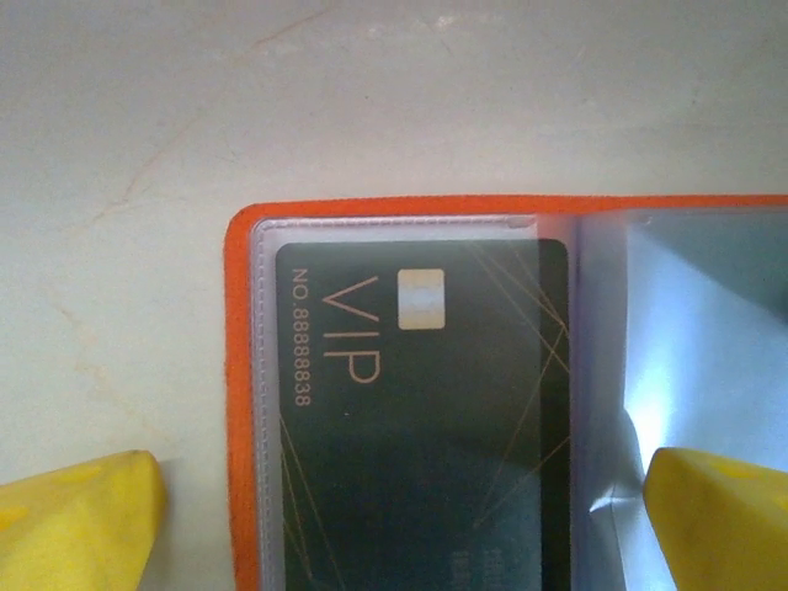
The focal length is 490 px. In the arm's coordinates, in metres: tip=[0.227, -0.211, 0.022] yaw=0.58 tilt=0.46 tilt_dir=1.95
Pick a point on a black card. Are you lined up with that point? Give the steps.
Black card: at (425, 350)
Where the gripper would land: (401, 470)
Offset right in the image ≈ 0.005 m
Offset up in the image ≈ 0.023 m
Image right, in the arm's axes = (cos(yaw), sin(yaw)) = (cos(0.58), sin(0.58)) = (0.836, 0.548)
Image up, in the arm's axes = (-sin(yaw), cos(yaw)) = (-0.548, 0.836)
Move = offset right × image right + offset up × image up = 0.005 × (0.836, 0.548) + 0.023 × (-0.548, 0.836) = (-0.008, 0.022) m
Goal = tip + move = (0.227, -0.211) + (-0.008, 0.022) = (0.219, -0.189) m
Length of the move = √((-0.008)² + 0.022²) = 0.023 m
Lined up (within 0.02 m)? 0.023 ≥ 0.02, so no
